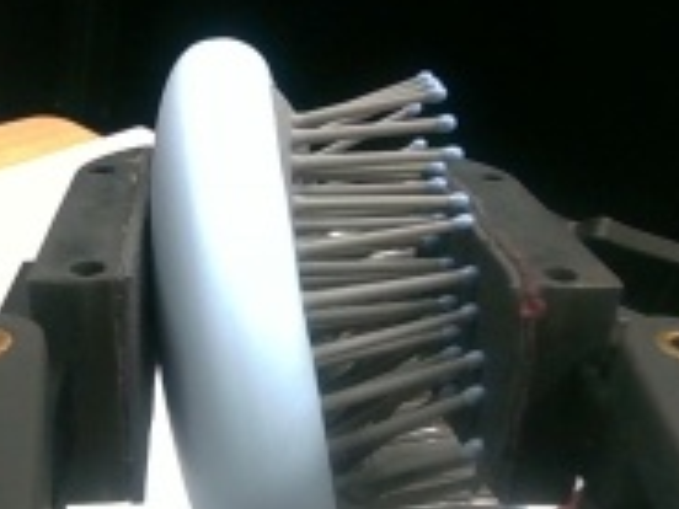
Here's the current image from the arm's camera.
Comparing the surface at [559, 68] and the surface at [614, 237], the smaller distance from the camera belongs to the surface at [614, 237].
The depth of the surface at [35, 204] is 476 mm.
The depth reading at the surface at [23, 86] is 1507 mm.
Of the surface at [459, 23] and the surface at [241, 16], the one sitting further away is the surface at [241, 16].
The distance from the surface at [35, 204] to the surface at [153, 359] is 418 mm.
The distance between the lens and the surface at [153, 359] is 94 mm.
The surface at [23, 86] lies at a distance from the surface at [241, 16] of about 454 mm.
